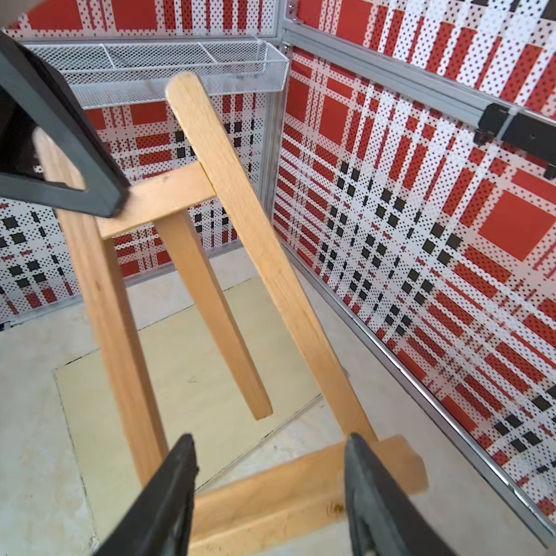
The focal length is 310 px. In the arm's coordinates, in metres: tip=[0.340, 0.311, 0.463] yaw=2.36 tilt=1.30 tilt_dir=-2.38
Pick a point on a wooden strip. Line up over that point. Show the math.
Wooden strip: pixel (188, 100)
Going straight down, the gripper lands at: (237, 546)
Error right in the image ≈ -0.045 m
Error up in the image ≈ 0.127 m
Image right, in the arm's axes = (cos(yaw), sin(yaw)) = (cos(2.36), sin(2.36)) = (-0.710, 0.704)
Image up, in the arm's axes = (-sin(yaw), cos(yaw)) = (-0.704, -0.710)
Move = error right × image right + error up × image up = -0.045 × (-0.710, 0.704) + 0.127 × (-0.704, -0.710) = (-0.057, -0.122) m
Target = tip + move = (0.340, 0.311) + (-0.057, -0.122) = (0.283, 0.189) m
Distance to move = √((-0.057)² + (-0.122)²) = 0.135 m
Already lined up (within 0.02 m)? 0.135 ≥ 0.02, so no
